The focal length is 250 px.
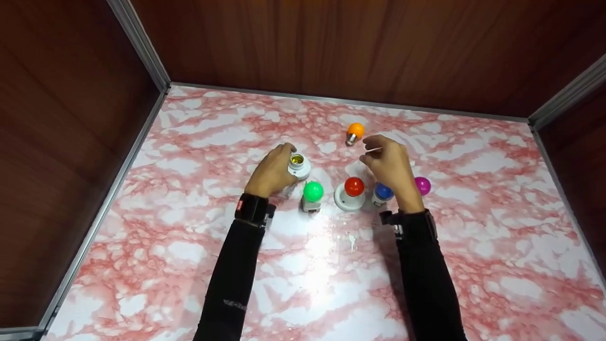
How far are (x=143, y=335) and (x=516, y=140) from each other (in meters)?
1.033

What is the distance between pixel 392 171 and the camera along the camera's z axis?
0.468 metres

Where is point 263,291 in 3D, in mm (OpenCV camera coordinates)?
(-71, 242, 506)

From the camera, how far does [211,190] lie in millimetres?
611

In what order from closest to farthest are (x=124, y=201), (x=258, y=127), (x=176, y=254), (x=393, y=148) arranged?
(x=393, y=148), (x=176, y=254), (x=124, y=201), (x=258, y=127)

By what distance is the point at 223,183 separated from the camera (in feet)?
2.039

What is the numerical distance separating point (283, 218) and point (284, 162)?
0.138 m

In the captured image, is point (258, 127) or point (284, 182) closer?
point (284, 182)

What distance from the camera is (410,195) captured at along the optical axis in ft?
1.475

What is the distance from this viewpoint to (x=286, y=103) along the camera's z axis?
2.495ft

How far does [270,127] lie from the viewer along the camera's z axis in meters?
0.712

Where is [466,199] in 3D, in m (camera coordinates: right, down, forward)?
(0.420, 0.068, 0.621)

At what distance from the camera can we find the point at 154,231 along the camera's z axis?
1.826 feet

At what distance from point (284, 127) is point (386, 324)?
0.527m

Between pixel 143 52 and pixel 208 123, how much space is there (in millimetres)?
266

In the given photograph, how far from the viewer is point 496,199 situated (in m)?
0.628

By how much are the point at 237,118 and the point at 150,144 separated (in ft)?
0.796

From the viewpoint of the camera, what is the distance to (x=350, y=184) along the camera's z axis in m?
0.557

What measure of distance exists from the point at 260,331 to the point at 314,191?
289mm

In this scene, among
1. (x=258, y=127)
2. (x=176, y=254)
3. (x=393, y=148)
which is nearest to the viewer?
(x=393, y=148)

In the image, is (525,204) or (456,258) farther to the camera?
(525,204)

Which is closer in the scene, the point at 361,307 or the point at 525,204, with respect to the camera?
the point at 361,307

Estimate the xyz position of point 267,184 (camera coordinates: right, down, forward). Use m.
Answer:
(-0.061, 0.024, 0.498)
